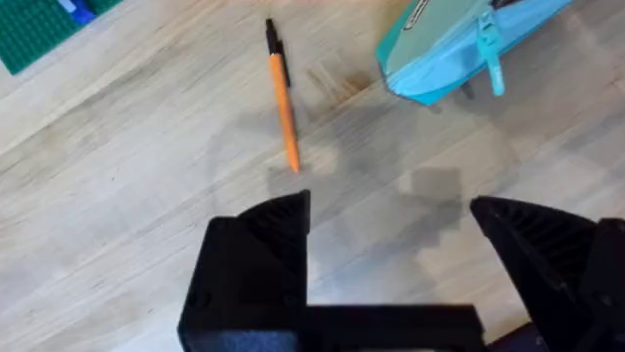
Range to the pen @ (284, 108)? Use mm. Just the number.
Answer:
349
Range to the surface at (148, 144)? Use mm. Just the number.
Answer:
358
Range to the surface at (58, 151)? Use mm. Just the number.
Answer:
359
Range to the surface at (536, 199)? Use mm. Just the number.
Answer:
355
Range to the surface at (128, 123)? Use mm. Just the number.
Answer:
357
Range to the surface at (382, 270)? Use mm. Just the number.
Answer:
362
